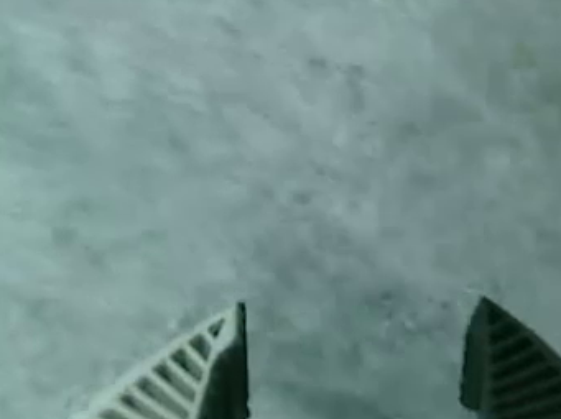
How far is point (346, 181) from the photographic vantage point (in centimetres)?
15.6

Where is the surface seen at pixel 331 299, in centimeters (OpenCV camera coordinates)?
(1.1, 1.9, 15.3)

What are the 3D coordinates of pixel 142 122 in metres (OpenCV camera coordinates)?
(-0.029, -0.018, 0.156)

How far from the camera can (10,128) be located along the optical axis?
15.5 cm

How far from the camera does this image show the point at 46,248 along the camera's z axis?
152 millimetres

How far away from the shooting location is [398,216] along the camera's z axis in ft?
0.510

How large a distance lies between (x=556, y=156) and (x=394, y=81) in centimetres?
3.9

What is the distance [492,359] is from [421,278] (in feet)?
0.149

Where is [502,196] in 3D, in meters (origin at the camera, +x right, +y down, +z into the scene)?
(0.048, -0.003, 0.157)

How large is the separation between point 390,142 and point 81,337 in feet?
0.245

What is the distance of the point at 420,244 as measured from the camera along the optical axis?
0.155 meters

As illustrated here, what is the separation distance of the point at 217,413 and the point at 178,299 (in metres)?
0.049

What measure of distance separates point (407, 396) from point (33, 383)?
0.074m

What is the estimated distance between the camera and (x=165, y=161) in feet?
0.509

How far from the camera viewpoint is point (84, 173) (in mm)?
154

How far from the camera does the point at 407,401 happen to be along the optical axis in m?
0.151

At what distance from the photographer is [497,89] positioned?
160 mm
